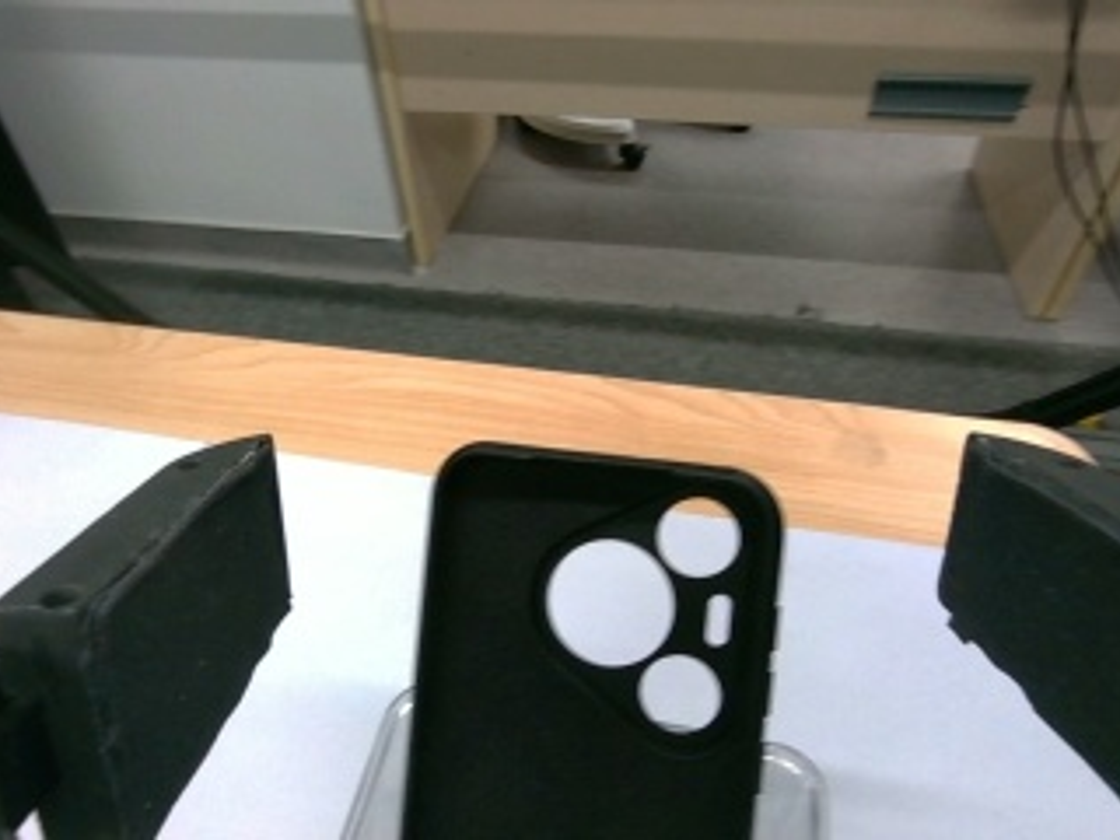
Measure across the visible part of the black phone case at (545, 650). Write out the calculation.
True size ≈ 7.7 cm
Edge pixels: (423, 638), (767, 673)
Size in pixels = √((767 − 423)² + (673 − 638)²) = 346 px
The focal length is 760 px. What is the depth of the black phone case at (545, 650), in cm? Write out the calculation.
Distance = focal length × true size / size in pixels = 760 × 7.7 / 346 = 16.9 cm
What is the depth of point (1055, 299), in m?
1.330
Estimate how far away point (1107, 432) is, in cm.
116.5
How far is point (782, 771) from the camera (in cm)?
16.5
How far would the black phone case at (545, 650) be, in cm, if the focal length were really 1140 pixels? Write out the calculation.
Distance = focal length × true size / size in pixels = 1140 × 7.7 / 346 = 25.4 cm
